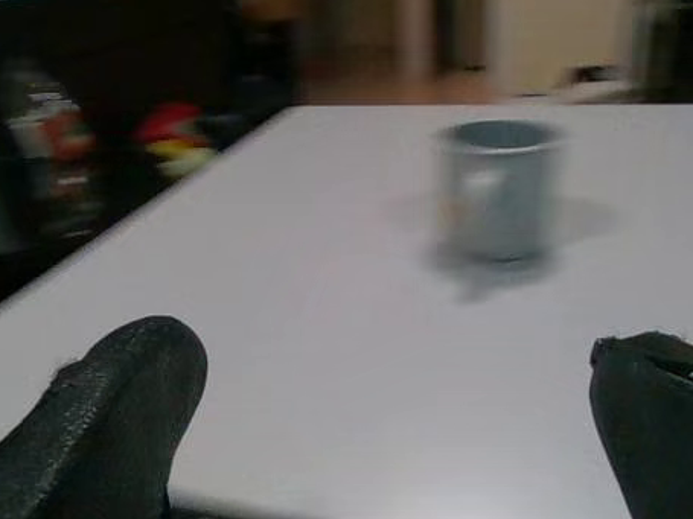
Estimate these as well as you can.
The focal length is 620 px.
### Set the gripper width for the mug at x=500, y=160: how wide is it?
72mm.

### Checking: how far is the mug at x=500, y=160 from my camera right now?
385mm.

